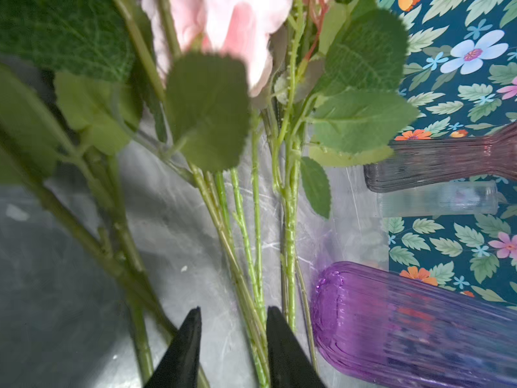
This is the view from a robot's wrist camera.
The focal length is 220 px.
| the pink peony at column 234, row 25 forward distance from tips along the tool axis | 3.1 centimeters |
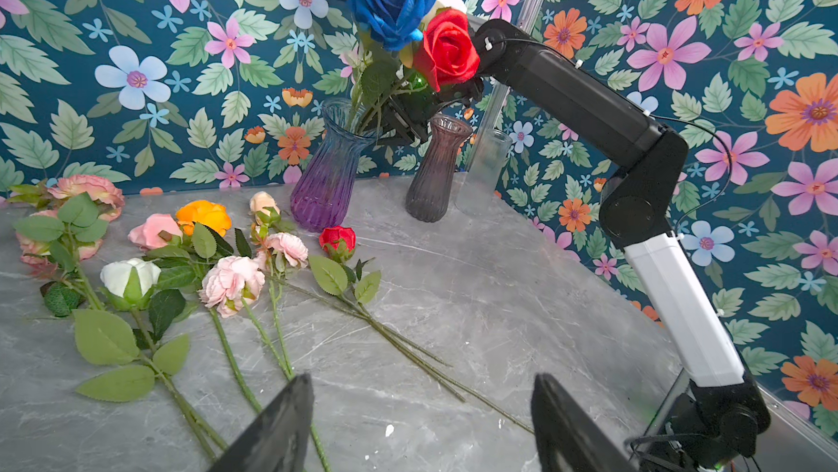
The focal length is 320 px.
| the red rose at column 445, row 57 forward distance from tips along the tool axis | 36.6 centimeters |
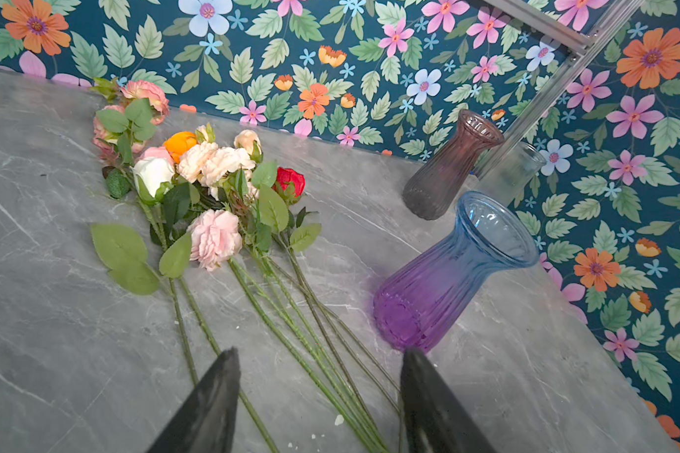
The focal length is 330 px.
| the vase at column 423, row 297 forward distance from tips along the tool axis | 25.2 centimeters |
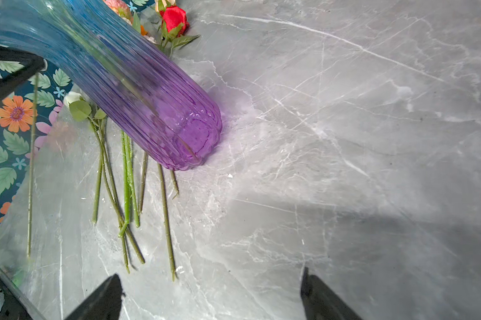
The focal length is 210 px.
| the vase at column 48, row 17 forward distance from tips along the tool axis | 11.0 centimeters |
